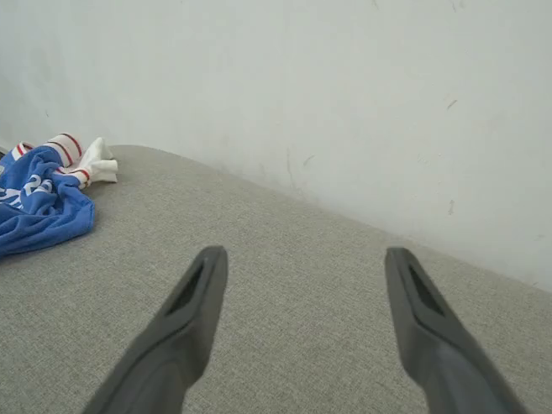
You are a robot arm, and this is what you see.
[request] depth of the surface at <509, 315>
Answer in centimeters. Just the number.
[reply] 32.9
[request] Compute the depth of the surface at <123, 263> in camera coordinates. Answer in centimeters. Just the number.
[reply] 37.3
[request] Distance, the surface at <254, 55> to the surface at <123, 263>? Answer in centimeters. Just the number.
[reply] 39.2
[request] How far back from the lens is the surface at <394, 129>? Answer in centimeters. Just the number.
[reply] 52.7
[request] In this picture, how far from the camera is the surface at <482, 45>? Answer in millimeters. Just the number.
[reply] 421
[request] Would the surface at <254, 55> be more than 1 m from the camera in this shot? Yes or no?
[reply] No
